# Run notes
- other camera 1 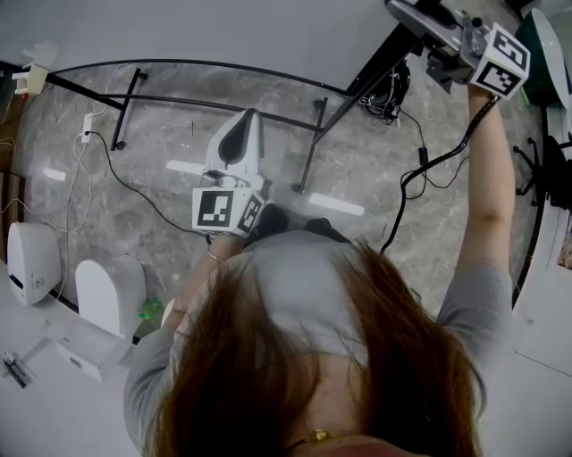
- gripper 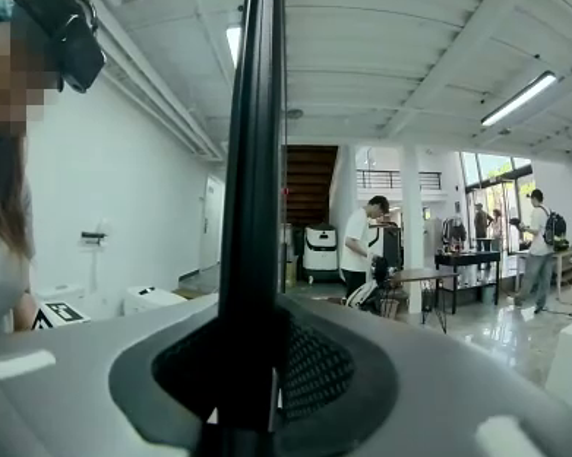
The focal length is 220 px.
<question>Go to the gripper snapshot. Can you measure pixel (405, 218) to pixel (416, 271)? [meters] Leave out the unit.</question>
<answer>0.84</answer>
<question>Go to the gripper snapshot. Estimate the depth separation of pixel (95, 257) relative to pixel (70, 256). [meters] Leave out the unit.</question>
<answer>0.27</answer>
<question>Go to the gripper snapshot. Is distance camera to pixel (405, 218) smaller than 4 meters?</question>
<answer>yep</answer>
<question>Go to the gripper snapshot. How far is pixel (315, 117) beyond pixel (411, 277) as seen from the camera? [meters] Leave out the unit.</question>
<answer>0.55</answer>
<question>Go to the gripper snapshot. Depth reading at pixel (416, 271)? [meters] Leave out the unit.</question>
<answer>2.55</answer>
